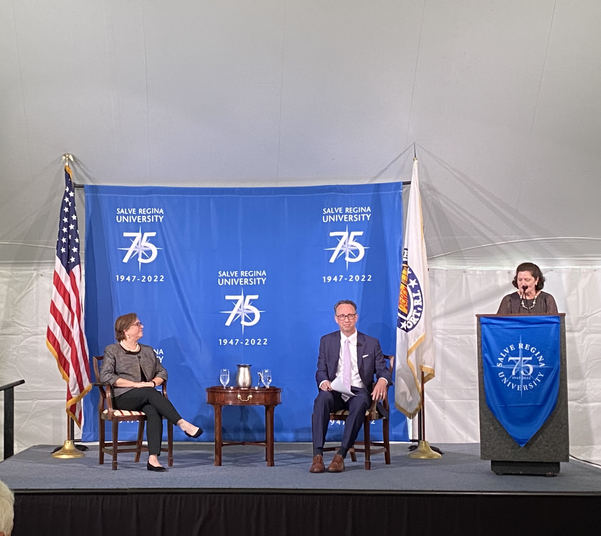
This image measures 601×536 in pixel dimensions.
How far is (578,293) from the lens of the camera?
229 inches

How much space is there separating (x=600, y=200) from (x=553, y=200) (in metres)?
0.36

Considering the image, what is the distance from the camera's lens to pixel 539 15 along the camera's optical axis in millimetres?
4631

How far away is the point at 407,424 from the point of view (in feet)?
17.6

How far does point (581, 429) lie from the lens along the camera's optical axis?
224 inches

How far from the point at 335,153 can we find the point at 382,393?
1.91 m

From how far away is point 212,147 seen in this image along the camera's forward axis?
5.32 metres

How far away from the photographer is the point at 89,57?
4867 mm

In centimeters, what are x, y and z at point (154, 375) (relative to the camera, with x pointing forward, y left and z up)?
(486, 100, -74)

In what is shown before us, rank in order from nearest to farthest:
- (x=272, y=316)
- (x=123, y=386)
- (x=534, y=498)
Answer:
1. (x=534, y=498)
2. (x=123, y=386)
3. (x=272, y=316)

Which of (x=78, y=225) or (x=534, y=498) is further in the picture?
(x=78, y=225)

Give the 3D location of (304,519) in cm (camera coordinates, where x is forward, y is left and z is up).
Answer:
(352, -2, -127)

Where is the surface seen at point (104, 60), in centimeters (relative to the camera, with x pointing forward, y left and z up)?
(488, 134, 142)

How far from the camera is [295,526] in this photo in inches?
139

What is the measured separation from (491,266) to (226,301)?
7.39 feet

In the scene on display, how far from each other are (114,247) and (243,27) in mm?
1977

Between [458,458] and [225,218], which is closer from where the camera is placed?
[458,458]

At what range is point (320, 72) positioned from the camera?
4.93 metres

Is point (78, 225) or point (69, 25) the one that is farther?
point (78, 225)

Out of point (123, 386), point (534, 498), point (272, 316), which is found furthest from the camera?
point (272, 316)

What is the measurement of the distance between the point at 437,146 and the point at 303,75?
112 centimetres

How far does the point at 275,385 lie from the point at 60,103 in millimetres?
2567

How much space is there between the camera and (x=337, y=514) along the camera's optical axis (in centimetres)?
351
